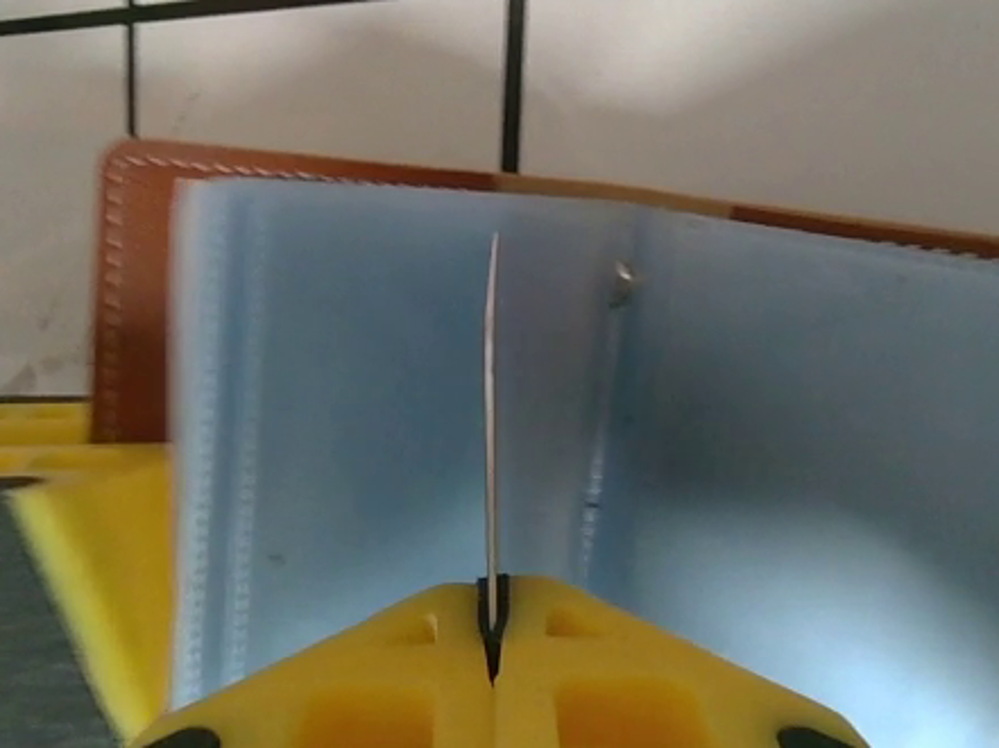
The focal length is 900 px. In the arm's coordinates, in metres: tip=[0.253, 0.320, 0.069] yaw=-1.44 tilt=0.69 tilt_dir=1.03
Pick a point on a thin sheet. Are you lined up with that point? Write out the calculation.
Thin sheet: pixel (492, 409)
Going straight down, the gripper lands at: (654, 526)
Error right in the image ≈ -0.013 m
Error up in the image ≈ 0.019 m
Image right, in the arm's axes = (cos(yaw), sin(yaw)) = (cos(-1.44), sin(-1.44)) = (0.130, -0.991)
Image up, in the arm's axes = (-sin(yaw), cos(yaw)) = (0.991, 0.130)
Move = error right × image right + error up × image up = -0.013 × (0.130, -0.991) + 0.019 × (0.991, 0.130) = (0.017, 0.015) m
New position = tip + move = (0.253, 0.320) + (0.017, 0.015) = (0.270, 0.335) m
Distance to move = √(0.017² + 0.015²) = 0.023 m
Lined up (within 0.02 m)? 0.023 ≥ 0.02, so no
